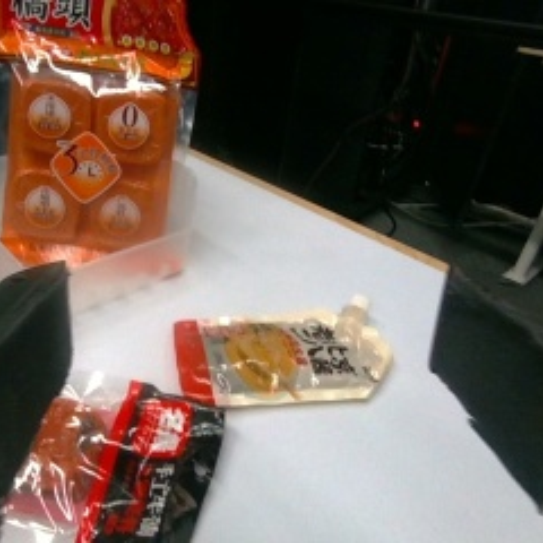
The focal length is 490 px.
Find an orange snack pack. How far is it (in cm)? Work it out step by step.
Pixel: (89, 148)
Endpoints: (7, 133), (188, 133)
Apparent span = 188 - 7 = 181 px
Real span ≈ 15.9 cm
Depth = focal length * real span / apparent span = 490 * 15.9 / 181 = 43.0 cm
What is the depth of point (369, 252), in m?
0.518
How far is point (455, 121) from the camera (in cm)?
194.2
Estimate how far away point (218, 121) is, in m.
1.593
